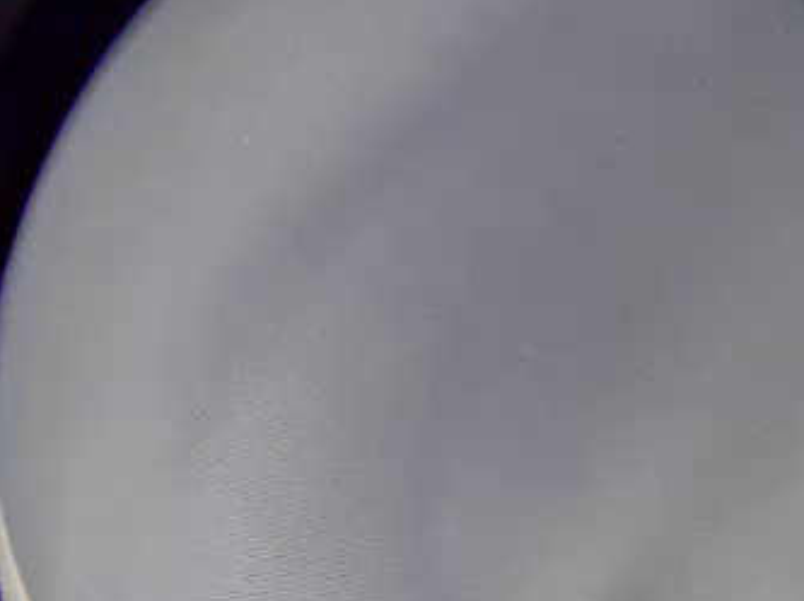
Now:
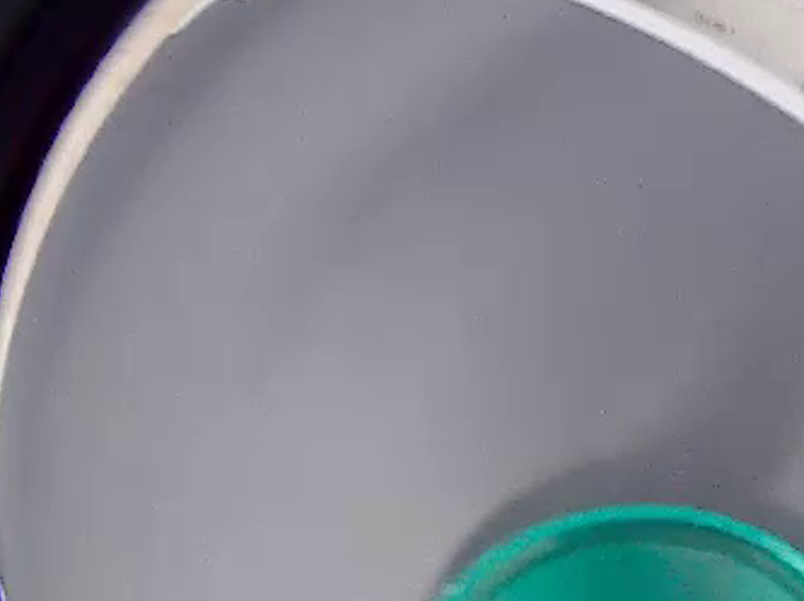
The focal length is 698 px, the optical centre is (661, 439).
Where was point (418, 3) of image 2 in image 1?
out of view
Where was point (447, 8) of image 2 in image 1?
out of view
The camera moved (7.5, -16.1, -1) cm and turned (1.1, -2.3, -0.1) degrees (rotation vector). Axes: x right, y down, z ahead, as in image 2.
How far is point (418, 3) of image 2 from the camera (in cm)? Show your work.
Match in image 1: out of view, so can't triangulate
Estimated depth ≈ 11.5 cm
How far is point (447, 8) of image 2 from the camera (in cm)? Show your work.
Match in image 1: out of view, so can't triangulate
Estimated depth ≈ 11.5 cm
